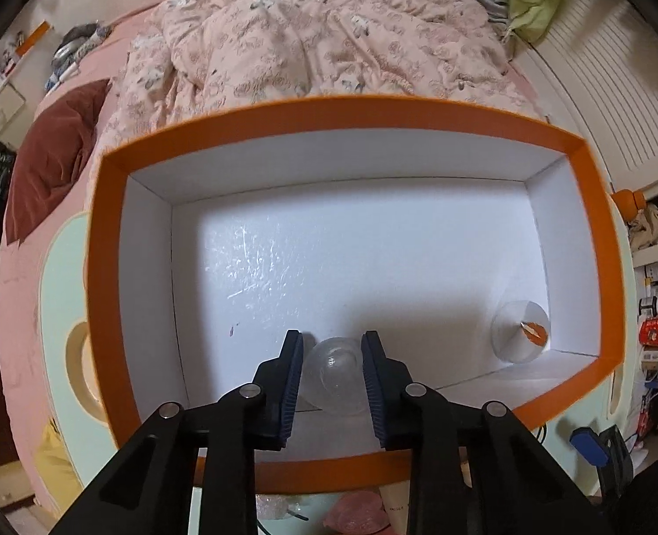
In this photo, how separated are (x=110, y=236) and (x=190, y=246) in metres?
0.05

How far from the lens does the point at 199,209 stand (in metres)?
0.14

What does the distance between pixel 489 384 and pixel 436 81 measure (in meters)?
0.53

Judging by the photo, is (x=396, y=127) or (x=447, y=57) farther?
(x=447, y=57)

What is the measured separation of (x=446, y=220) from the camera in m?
0.14

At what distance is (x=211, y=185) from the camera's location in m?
0.12

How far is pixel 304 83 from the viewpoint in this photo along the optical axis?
1.115 ft

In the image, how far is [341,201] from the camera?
0.14 metres

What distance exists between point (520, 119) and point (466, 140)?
0.100 ft

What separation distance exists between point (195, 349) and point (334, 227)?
0.331 feet

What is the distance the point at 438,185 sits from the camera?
5.71 inches

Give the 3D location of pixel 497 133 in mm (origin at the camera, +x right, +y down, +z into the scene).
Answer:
(80, -64, 98)

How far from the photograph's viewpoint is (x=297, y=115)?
8.8 centimetres

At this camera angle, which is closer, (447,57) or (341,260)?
(341,260)

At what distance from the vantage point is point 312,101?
8.1 centimetres

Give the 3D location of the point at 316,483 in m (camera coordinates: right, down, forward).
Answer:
(-0.004, 0.071, 0.068)

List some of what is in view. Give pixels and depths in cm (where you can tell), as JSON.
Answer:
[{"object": "pink quilt", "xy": [287, 44], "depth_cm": 31.6}, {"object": "orange box", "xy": [331, 110], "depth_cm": 8.7}, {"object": "small clear ball", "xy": [334, 375]}]

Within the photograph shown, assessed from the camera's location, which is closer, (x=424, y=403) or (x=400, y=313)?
(x=424, y=403)
